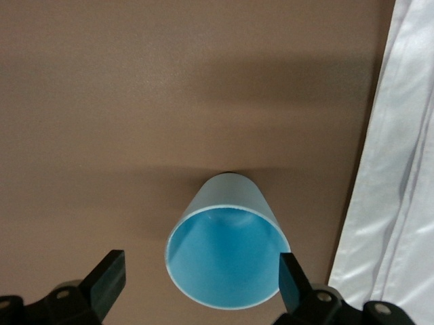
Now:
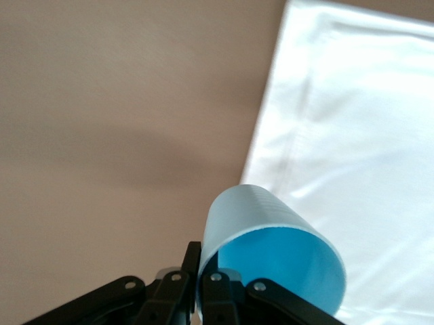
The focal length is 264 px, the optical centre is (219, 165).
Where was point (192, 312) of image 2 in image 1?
on the gripper
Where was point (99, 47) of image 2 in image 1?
[126, 63]
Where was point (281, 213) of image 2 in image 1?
moved
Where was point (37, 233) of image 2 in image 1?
hidden
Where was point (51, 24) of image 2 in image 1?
[63, 43]
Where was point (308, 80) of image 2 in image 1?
[418, 68]
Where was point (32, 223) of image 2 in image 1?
hidden
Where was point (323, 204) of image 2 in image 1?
out of view
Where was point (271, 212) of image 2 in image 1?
moved
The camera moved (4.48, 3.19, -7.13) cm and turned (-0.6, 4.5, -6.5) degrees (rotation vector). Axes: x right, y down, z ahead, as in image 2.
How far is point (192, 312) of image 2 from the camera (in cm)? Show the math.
Match in image 1: it moves with the camera, so can't triangulate
Depth ≈ 12.7 cm
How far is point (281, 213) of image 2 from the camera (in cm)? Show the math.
Match in image 1: it moved, so can't triangulate
Depth ≈ 14.9 cm
